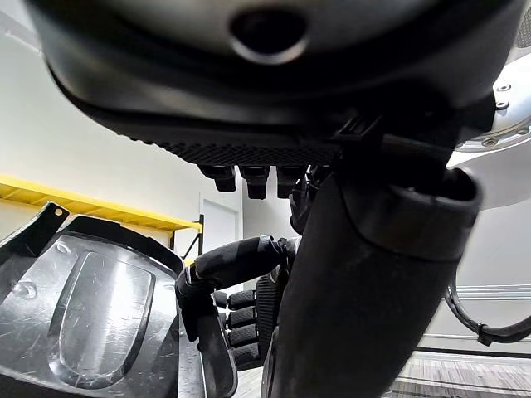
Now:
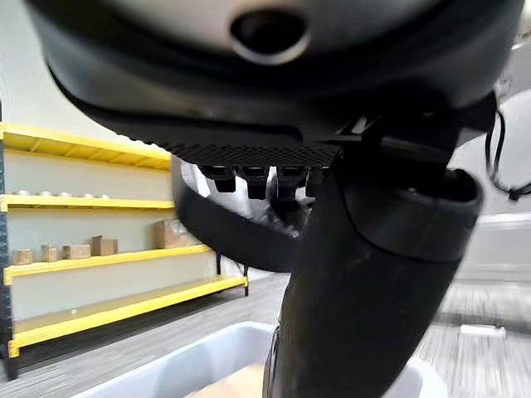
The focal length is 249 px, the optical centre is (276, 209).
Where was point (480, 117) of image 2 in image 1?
on the gripper
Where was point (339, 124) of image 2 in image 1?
on the gripper
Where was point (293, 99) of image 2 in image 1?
on the gripper
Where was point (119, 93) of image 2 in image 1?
on the gripper
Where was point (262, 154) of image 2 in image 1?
on the gripper
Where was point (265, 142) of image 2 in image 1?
on the gripper
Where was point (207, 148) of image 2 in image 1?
on the gripper
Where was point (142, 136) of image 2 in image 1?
on the gripper
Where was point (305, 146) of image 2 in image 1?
on the gripper
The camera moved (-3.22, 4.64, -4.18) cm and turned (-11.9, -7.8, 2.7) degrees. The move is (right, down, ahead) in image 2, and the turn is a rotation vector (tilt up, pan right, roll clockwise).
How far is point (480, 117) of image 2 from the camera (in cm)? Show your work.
Match in image 1: it moves with the camera, so can't triangulate
Depth: about 6.0 cm
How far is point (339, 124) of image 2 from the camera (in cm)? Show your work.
Match in image 1: it moves with the camera, so can't triangulate
Depth: about 6.1 cm
